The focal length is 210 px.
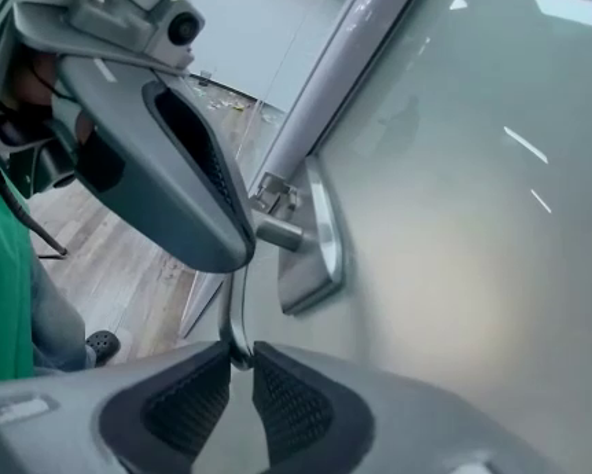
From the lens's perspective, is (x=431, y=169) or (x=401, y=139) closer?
(x=431, y=169)

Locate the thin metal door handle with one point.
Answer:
(235, 298)

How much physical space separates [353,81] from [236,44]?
14.327 ft

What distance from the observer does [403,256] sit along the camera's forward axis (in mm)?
126

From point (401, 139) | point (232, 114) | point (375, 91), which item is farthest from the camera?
point (232, 114)

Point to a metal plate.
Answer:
(320, 235)

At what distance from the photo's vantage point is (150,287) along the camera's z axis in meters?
0.89

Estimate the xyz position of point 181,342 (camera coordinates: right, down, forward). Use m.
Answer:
(-0.522, 0.517, 0.828)

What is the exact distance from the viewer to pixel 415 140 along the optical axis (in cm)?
13.9

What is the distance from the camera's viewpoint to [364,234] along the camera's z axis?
161 millimetres

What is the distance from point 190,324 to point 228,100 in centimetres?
384.3

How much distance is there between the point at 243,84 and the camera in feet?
11.33

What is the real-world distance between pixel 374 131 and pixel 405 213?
0.09 m

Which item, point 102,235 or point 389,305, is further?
point 102,235

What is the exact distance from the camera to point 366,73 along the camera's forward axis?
19.4cm

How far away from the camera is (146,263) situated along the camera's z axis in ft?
3.09

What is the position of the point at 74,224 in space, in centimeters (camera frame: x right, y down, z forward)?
(-126.5, -7.7, 78.1)

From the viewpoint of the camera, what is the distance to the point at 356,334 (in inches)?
5.32

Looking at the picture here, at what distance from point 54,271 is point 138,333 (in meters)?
0.59
